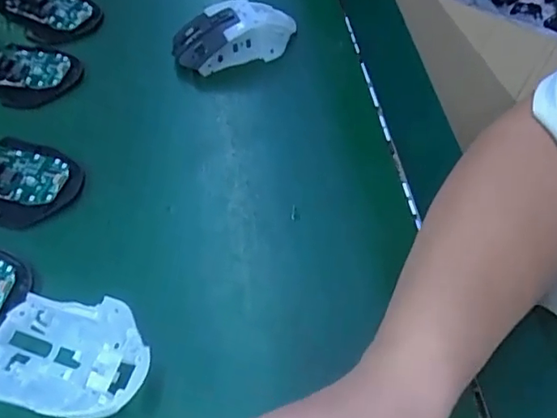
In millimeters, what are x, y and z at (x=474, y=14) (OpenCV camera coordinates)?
(230, -229, 652)

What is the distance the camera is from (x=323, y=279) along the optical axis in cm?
38.1

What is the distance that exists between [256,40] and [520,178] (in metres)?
0.271

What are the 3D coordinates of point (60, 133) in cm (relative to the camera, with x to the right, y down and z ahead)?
(-18.4, -6.4, 46.9)

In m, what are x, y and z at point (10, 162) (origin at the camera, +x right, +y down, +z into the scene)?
(-0.214, -0.037, 0.443)

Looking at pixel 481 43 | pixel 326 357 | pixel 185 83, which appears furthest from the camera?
pixel 481 43

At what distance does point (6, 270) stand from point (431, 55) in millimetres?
477

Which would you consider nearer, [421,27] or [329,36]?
[329,36]

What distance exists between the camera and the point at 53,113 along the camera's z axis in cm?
48.7

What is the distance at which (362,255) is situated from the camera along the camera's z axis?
0.388m

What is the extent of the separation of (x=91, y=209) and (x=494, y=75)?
0.454 meters

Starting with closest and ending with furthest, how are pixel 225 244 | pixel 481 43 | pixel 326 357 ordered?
pixel 326 357, pixel 225 244, pixel 481 43

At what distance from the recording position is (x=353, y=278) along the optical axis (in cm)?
37.7

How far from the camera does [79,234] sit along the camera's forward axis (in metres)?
0.411

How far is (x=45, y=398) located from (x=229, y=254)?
0.147m

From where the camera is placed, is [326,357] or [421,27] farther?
[421,27]

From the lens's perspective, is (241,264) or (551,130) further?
(241,264)

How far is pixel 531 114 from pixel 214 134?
243mm

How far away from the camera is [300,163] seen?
17.09 inches

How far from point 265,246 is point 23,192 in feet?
0.633

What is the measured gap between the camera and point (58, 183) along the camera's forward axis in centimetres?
42.8

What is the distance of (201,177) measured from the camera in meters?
0.437

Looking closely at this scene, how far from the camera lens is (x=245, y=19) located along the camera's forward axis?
49.0cm
